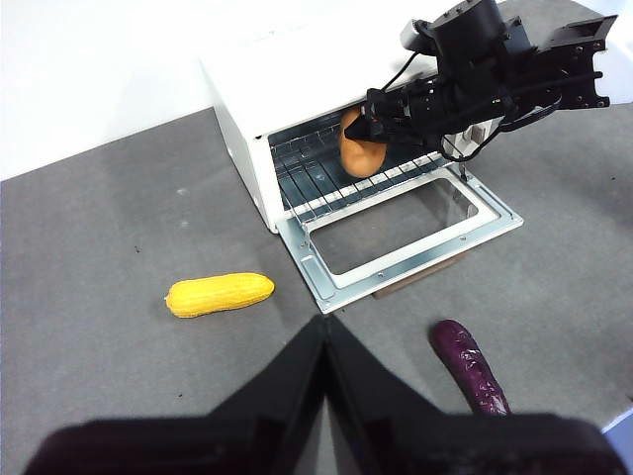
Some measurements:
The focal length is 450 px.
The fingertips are forty centimetres off the table.
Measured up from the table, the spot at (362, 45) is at twenty-one centimetres.
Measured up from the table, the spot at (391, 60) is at twenty-one centimetres.
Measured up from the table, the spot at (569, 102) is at twenty-five centimetres.
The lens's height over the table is fifty-one centimetres.
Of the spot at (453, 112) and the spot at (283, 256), the spot at (283, 256) is lower.
